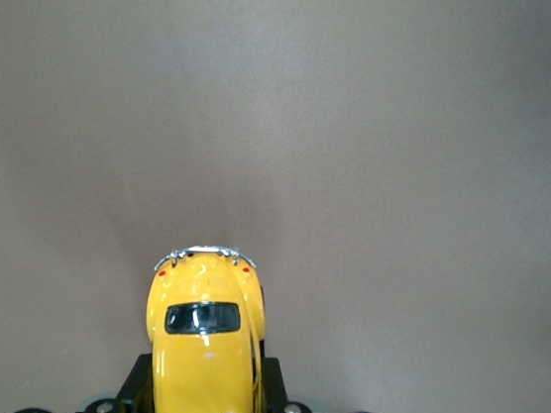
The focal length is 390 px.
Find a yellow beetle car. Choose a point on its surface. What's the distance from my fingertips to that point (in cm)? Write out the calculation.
Where the fingertips would meet: at (211, 378), depth ~ 16.4 cm
Yellow beetle car: at (206, 306), depth ~ 14.2 cm
Ahead = object depth - fingertip depth = 14.2 - 16.4 = -2.2 cm
Right of the fingertips ~ 0.0 cm
Down from the fingertips ~ -3.5 cm
Total distance = sqrt(ahead**2 + right**2 + down**2) = sqrt((-2.2)**2 + 0.0**2 + (-3.5)**2) = 4.1 cm
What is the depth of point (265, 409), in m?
0.123
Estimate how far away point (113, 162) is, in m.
0.213
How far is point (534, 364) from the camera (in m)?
0.209
